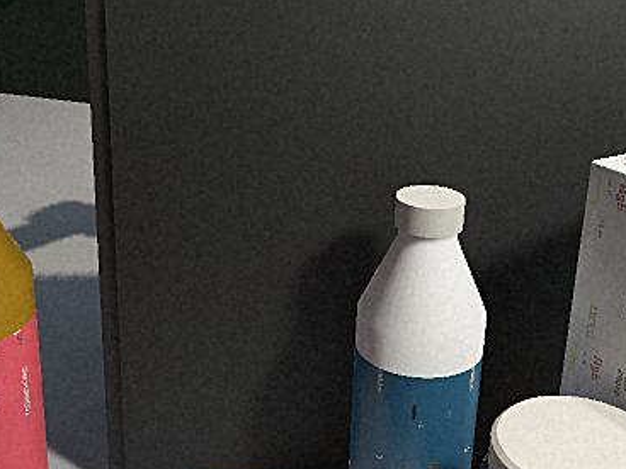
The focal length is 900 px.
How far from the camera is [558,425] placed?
1.120 feet

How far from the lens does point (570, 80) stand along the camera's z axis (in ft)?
1.38

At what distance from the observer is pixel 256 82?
1.343 ft

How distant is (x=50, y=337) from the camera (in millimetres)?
637

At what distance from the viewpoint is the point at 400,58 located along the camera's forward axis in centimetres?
41.0

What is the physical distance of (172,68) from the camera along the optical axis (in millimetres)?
404

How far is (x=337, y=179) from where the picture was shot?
430mm

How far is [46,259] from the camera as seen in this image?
0.76m

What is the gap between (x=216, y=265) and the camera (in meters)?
0.44
